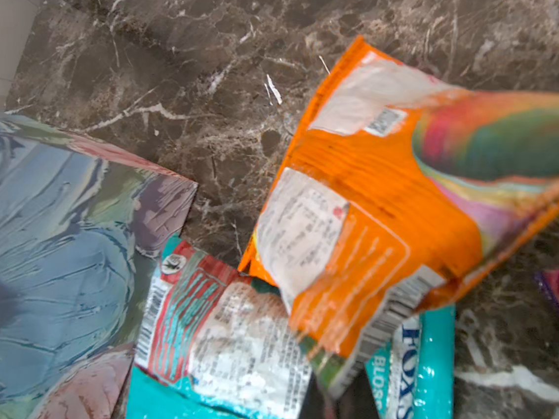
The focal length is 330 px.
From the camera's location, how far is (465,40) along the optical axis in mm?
148

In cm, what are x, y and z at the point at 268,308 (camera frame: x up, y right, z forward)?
(-4.1, -0.3, 15.6)

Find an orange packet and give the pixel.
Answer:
(378, 202)

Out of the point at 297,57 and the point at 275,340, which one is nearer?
the point at 275,340

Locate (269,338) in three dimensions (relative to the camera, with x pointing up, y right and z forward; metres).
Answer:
(-0.049, -0.002, 0.146)

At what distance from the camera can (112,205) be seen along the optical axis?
0.705 feet

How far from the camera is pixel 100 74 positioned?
0.370 meters

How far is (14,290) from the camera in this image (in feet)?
0.598

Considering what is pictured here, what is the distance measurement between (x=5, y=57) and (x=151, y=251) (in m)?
0.515

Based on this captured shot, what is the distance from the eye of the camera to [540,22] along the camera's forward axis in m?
0.128

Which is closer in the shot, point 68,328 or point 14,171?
point 14,171

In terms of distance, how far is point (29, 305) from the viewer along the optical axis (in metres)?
0.188

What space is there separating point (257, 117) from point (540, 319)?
0.188m

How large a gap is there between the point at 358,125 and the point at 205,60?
0.670 feet

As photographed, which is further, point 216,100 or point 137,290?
point 216,100

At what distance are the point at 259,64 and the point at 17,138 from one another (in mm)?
137

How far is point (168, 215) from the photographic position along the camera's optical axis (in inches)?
9.54

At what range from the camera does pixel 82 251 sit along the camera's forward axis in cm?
20.5
